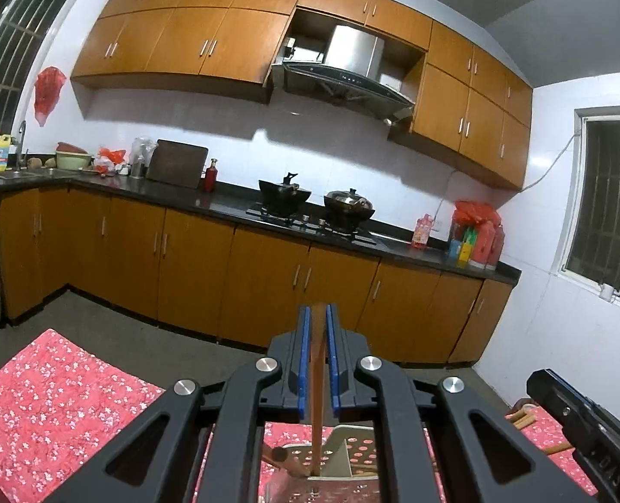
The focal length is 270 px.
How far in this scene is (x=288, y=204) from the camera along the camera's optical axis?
1454 mm

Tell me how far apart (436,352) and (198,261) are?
63.08 inches

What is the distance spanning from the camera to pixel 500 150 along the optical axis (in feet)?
4.870

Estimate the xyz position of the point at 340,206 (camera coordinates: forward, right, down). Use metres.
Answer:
(1.506, 0.174, -0.256)

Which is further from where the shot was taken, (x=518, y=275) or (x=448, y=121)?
(x=518, y=275)

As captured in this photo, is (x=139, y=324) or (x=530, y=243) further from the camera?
(x=530, y=243)

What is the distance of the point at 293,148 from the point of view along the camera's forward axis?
172.0 cm

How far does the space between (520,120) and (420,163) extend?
3.285 ft

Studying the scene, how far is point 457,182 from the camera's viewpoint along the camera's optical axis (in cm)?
189.3

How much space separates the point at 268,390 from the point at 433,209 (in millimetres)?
2133

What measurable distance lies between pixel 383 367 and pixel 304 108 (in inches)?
74.14

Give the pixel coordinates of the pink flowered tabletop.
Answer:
(61,401)

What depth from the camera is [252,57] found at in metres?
1.204

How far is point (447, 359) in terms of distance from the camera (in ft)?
5.349

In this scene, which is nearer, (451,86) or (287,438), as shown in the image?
(287,438)

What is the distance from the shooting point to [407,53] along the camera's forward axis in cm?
137.0

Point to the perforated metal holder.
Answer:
(336, 487)

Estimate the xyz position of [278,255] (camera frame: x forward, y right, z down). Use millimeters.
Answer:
(1301, -155, 18)

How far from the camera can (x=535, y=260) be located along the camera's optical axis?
4.540ft
